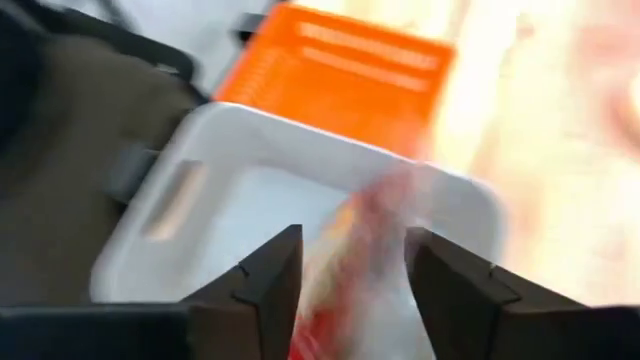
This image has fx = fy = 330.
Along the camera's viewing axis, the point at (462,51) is 29.2 cm out.
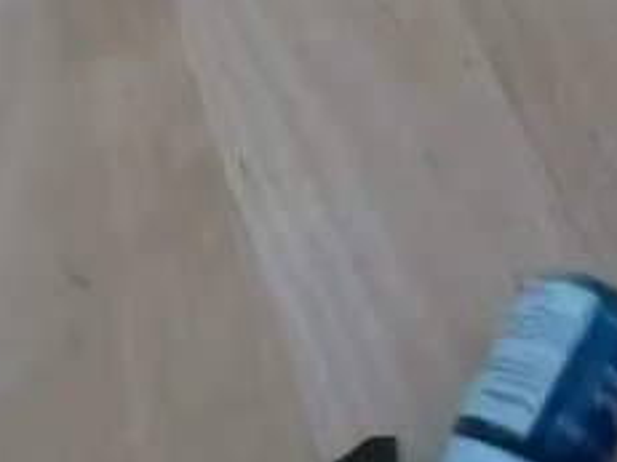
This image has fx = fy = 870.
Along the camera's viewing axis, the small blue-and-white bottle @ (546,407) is 8.2 cm out.
